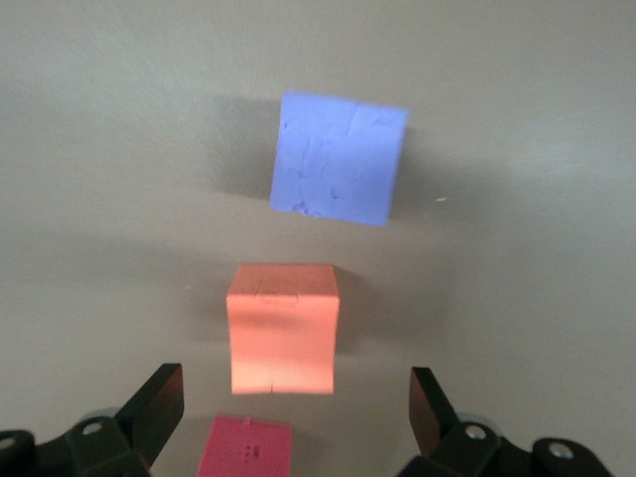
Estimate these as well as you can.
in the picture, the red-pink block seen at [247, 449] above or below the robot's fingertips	below
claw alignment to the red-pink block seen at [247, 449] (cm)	left: 4, down: 9
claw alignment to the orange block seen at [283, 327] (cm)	left: 1, up: 1
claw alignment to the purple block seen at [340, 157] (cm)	right: 2, up: 10
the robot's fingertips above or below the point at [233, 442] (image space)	above
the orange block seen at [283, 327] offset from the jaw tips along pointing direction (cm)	5
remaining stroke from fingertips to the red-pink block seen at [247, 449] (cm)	10
